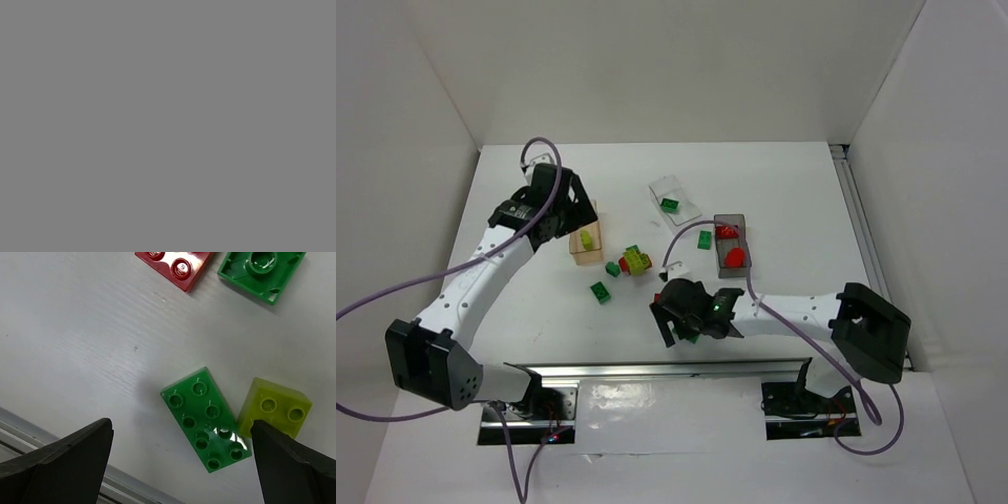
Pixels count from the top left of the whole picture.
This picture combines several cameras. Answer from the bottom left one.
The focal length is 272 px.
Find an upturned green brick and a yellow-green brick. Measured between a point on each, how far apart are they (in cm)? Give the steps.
Upturned green brick: pixel (264, 261), depth ~ 13.0 cm
Yellow-green brick: pixel (274, 415), depth ~ 15.2 cm
Gap in the image plane ~ 7.7 cm
Depth gap = 15.2 - 13.0 = 2.2 cm
Total distance = sqrt(gap in the image plane**2 + depth gap**2) = sqrt(7.7**2 + 2.2**2) = 8.0 cm
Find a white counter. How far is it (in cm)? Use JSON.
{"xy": [68, 331], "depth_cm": 16.8}
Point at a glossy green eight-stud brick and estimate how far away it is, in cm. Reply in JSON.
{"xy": [206, 419], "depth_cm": 16.8}
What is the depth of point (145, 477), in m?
0.195
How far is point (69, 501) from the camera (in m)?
0.101
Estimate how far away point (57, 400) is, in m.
0.184
